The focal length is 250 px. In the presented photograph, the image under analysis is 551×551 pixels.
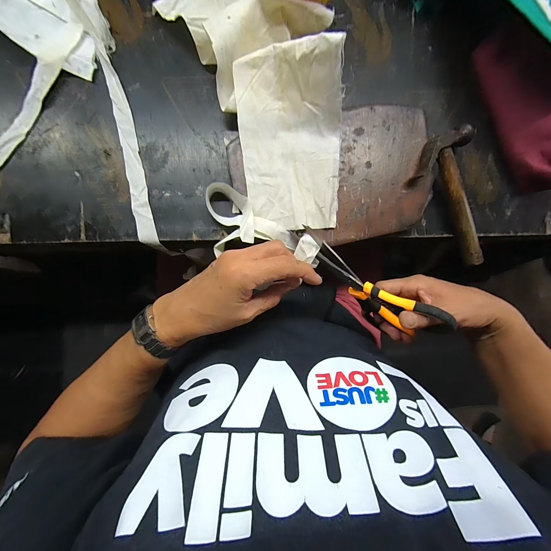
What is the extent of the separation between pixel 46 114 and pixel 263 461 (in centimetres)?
43.5

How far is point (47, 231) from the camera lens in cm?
30.0

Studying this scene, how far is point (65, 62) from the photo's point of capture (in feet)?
0.96

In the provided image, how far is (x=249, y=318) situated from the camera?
233 millimetres

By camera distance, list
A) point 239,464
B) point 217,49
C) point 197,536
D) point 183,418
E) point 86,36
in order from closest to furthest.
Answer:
point 197,536 < point 239,464 < point 183,418 < point 217,49 < point 86,36

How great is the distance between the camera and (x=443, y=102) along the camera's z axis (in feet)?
1.20

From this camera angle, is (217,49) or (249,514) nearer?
(249,514)

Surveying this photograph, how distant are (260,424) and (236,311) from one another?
90mm

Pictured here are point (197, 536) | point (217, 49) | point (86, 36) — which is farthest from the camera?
point (86, 36)

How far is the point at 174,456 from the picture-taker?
161 millimetres

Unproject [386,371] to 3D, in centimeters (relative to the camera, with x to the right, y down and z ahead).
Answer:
(10.0, 8.7, 22.3)

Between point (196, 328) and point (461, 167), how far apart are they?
429 millimetres

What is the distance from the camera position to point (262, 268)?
0.21m

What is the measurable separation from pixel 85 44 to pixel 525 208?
63.4 cm

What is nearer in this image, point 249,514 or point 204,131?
point 249,514

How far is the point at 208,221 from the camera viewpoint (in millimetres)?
321

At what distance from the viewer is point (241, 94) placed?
0.29m

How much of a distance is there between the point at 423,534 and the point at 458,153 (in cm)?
43.6

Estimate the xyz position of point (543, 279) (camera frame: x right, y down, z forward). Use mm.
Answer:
(1299, 19, 1199)

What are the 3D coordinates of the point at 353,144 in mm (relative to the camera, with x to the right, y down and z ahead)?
(102, -172, 324)

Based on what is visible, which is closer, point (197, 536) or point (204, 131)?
point (197, 536)

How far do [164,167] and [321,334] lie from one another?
0.28 m

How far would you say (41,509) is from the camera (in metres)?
0.17
